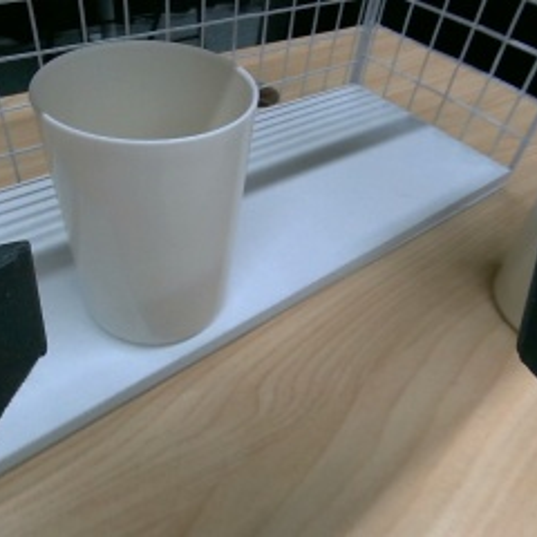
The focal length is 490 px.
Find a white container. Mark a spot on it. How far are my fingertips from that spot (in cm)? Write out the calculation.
Where the fingertips would meet: at (289, 277), depth ≈ 11.2 cm
White container: at (142, 104), depth ≈ 19.2 cm
Forward = object depth - fingertip depth = 19.2 - 11.2 = 8.0 cm
Right of the fingertips ≈ -5.1 cm
Down from the fingertips ≈ -6.7 cm
Distance = sqrt(forward^2 + right^2 + down^2) = sqrt(8.0^2 + (-5.1)^2 + (-6.7)^2) = 11.6 cm
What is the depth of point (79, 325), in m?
0.214
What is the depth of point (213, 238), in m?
0.174
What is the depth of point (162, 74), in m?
0.187
